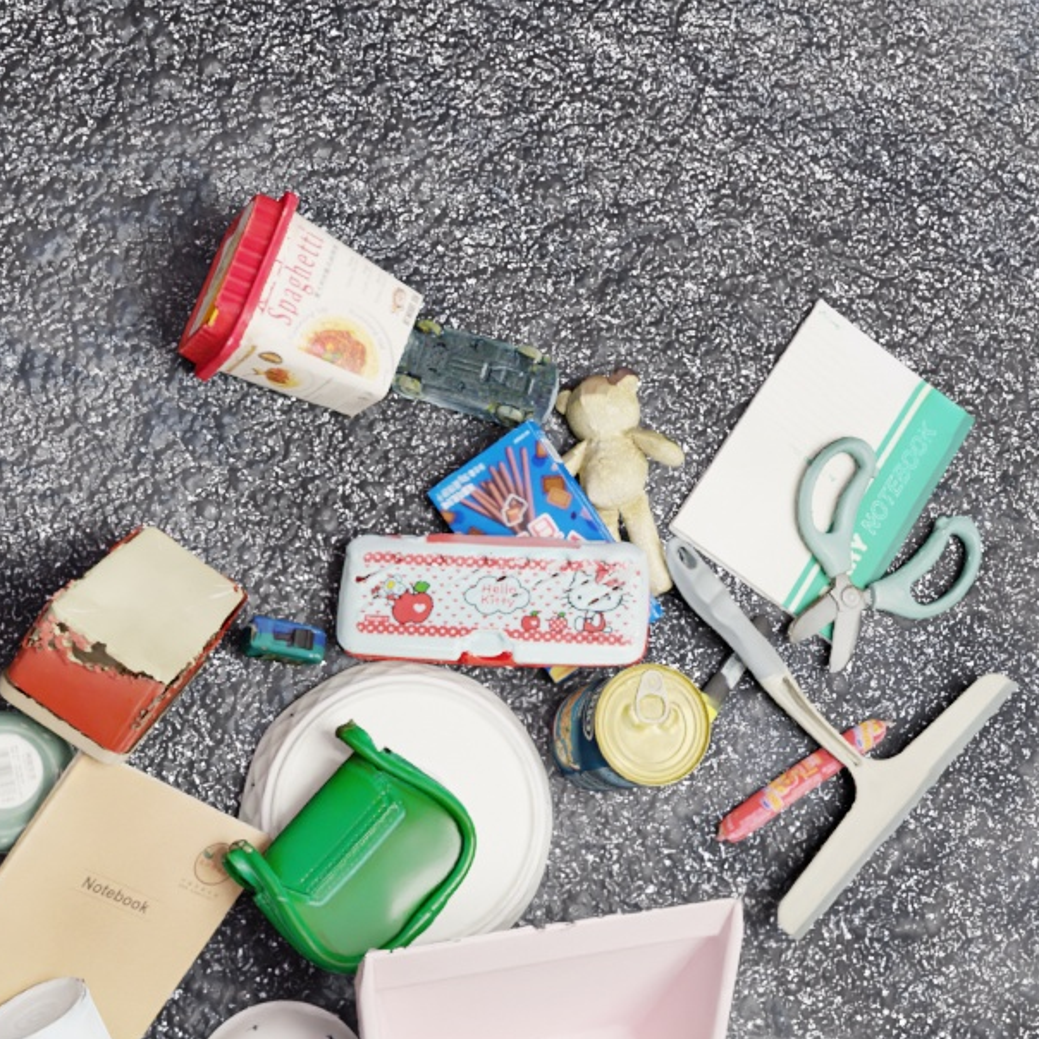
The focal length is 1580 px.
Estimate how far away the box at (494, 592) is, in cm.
101.3
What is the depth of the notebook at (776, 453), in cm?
113.1
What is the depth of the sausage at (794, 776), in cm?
108.7
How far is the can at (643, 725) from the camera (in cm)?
101.8
